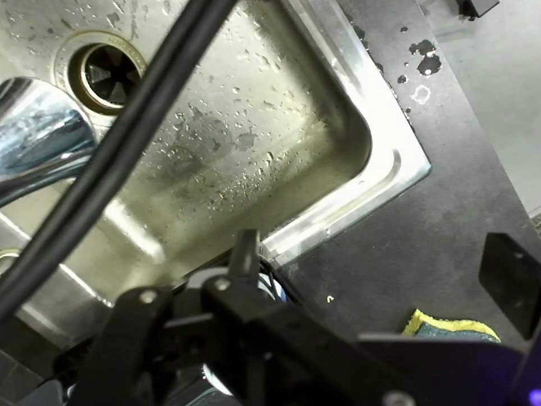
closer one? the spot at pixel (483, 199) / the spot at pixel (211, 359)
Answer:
The spot at pixel (211, 359)
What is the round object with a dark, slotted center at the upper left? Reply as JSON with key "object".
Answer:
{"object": "sink drain"}
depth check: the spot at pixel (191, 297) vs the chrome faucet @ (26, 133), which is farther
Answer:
The chrome faucet @ (26, 133)
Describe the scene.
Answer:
A wet stainless steel sink is set into a dark gray countertop, with a shiny chrome faucet at the left. Black gripper parts and cables cross the view, and a yellow-edged sponge lies on the counter near the bottom. Some water has pooled on the counter beside the sink.
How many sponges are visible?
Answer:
Just one.
